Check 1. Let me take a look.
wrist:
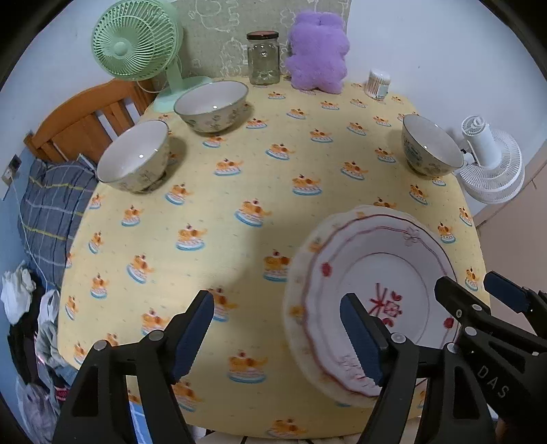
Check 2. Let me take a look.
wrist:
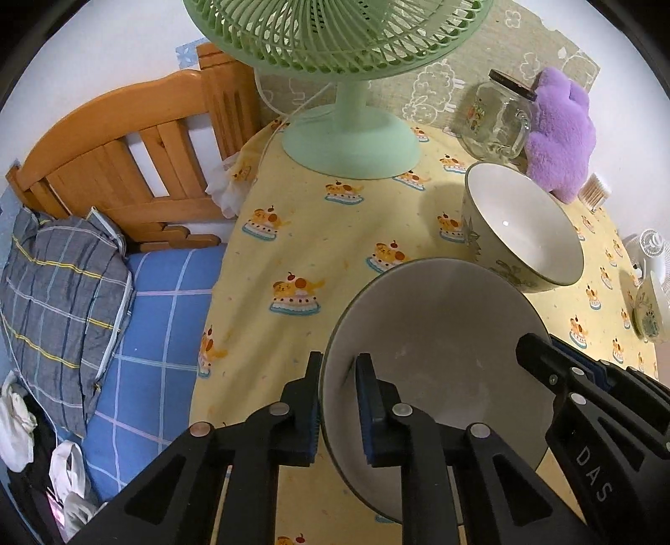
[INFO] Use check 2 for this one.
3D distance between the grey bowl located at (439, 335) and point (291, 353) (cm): 9
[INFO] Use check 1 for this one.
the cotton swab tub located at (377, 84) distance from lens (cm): 36
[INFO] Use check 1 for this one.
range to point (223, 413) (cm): 16
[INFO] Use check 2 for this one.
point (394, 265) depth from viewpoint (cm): 20
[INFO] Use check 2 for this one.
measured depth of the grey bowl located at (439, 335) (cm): 14
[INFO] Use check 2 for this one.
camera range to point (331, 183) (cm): 24
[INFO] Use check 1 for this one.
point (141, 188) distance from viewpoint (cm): 25
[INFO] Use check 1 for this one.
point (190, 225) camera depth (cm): 25
